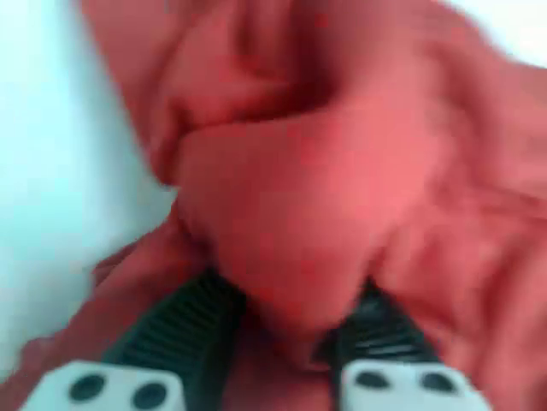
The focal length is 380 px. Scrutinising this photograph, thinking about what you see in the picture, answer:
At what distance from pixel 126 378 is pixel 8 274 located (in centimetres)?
9.0

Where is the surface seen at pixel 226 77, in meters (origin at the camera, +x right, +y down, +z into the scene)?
(-0.017, -0.039, 0.117)

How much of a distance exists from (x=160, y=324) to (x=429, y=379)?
61mm

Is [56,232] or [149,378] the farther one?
[56,232]

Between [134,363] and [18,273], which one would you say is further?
[18,273]

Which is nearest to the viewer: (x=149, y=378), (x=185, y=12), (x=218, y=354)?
(x=149, y=378)

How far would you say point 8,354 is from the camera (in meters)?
0.139

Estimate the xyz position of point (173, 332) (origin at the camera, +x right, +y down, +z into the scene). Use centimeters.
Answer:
(-2.6, 3.0, 9.2)

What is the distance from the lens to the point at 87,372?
76 millimetres

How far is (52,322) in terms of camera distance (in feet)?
0.449

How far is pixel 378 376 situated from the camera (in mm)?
78

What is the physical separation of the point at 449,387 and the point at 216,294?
0.198 ft

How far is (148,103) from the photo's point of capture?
123 mm

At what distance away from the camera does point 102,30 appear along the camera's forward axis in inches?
4.84

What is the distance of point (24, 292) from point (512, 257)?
167 millimetres

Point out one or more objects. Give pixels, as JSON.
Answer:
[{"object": "red shirt", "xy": [325, 154]}]

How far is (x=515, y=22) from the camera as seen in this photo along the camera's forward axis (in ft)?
0.408

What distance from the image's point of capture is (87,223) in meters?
0.132
